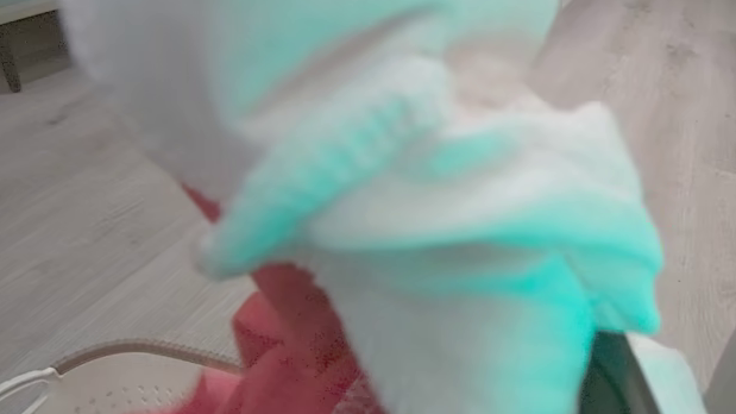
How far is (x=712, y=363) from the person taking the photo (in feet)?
2.526

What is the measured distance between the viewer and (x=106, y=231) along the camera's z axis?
40.21 inches

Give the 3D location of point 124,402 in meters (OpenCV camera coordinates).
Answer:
(-0.217, 0.179, 0.639)

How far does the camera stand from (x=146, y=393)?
2.078ft

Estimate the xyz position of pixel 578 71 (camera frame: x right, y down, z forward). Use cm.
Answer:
(59.8, -38.6, 162.1)

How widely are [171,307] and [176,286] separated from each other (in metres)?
0.039

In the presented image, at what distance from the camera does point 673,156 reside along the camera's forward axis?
1244 mm

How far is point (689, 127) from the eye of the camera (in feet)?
4.469

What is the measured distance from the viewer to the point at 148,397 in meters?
0.636

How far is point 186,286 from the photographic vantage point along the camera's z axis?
918 mm

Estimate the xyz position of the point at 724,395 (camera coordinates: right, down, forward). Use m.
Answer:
(0.306, 0.169, 0.478)

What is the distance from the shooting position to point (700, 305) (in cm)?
86.0

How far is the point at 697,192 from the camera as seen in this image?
1.125 meters
